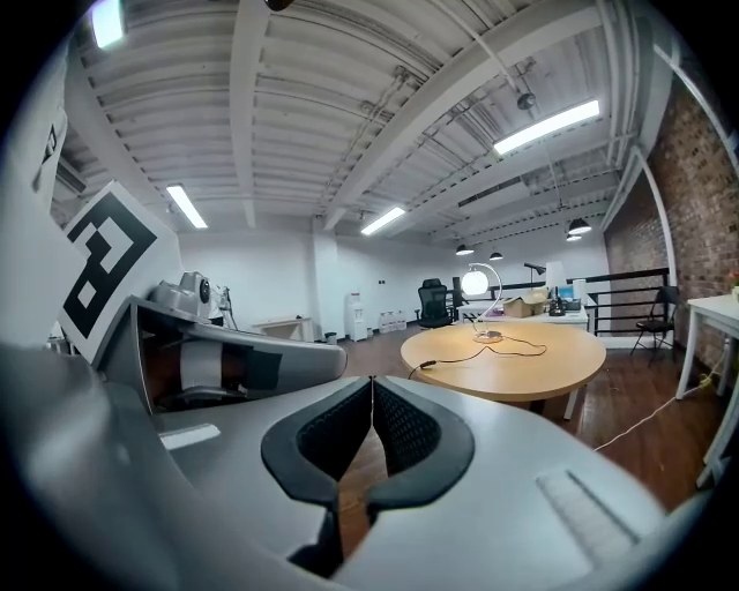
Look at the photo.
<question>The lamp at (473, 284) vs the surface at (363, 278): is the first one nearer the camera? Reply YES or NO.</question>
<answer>YES.</answer>
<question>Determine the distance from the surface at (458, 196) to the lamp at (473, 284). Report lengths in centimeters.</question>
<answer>299.4 cm.</answer>
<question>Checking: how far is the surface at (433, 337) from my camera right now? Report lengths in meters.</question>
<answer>1.023 m.</answer>
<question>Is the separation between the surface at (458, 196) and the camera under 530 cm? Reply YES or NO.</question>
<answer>YES.</answer>
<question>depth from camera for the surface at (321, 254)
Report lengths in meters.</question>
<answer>3.844 m.</answer>
